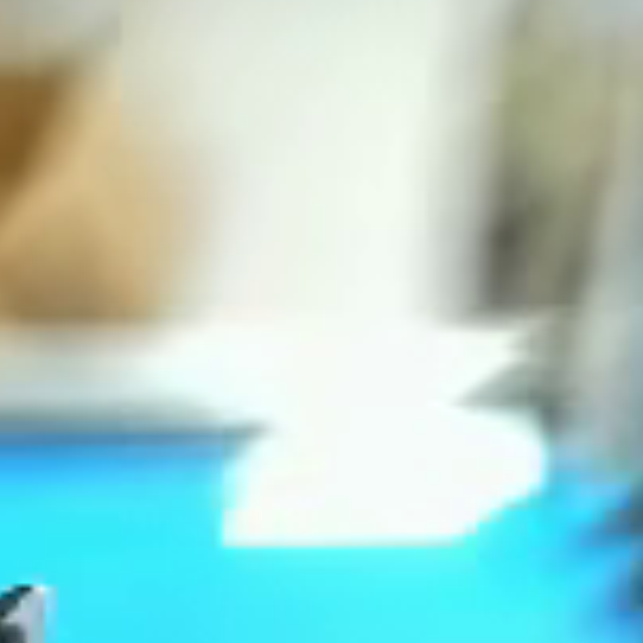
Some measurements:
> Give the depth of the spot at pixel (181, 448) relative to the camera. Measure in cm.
approximately 107.3 cm
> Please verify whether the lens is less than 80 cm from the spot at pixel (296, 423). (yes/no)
no
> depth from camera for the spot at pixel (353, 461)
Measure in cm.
approximately 105.8 cm
